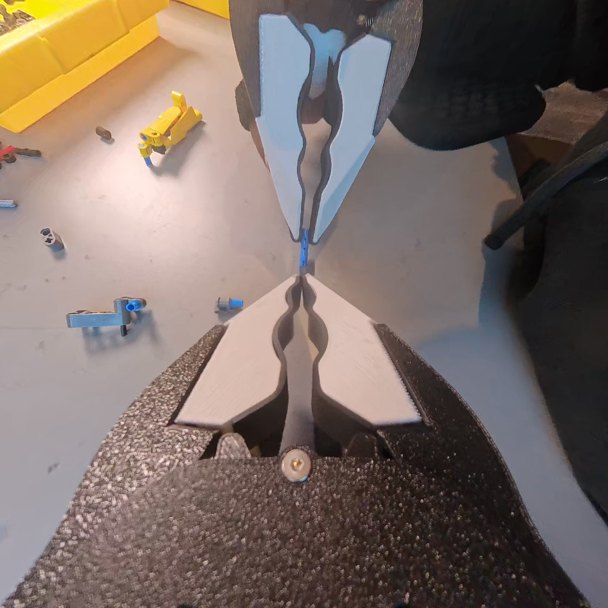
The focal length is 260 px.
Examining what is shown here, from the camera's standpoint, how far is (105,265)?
17.9 cm

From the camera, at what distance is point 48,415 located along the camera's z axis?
143 mm

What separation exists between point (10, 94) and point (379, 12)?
258mm

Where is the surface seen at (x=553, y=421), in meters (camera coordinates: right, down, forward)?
(0.161, 0.075, 0.164)

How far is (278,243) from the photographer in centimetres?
19.8

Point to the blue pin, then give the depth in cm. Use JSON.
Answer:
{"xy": [305, 251], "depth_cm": 15.4}

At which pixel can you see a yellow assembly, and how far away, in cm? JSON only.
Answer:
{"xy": [171, 126], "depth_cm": 20.9}

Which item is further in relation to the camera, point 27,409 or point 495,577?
point 27,409

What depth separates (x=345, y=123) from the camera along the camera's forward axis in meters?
0.132

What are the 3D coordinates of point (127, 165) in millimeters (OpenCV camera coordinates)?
(-148, -115, 213)

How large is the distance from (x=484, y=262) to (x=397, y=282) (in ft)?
0.258

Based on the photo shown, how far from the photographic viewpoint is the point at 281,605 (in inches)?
1.44

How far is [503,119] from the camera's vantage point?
254 mm

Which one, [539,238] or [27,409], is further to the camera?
[539,238]

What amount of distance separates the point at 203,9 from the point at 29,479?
1.557ft

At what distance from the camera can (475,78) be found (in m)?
0.267

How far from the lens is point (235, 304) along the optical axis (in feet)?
0.538

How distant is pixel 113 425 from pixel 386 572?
0.162m
